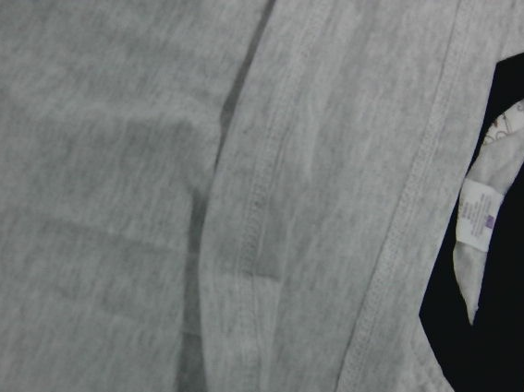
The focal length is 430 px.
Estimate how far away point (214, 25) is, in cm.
15.5
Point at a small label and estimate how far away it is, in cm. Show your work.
Location: (480, 205)
Edge pixels: (467, 243), (485, 184)
Apparent size = √((485 − 467)² + (243 − 184)²) = 62 px
True size ≈ 2.6 cm
Depth = focal length × true size ÷ apparent size = 430 × 2.6 ÷ 62 = 18.0 cm
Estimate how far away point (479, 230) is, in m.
0.176
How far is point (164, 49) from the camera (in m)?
0.151
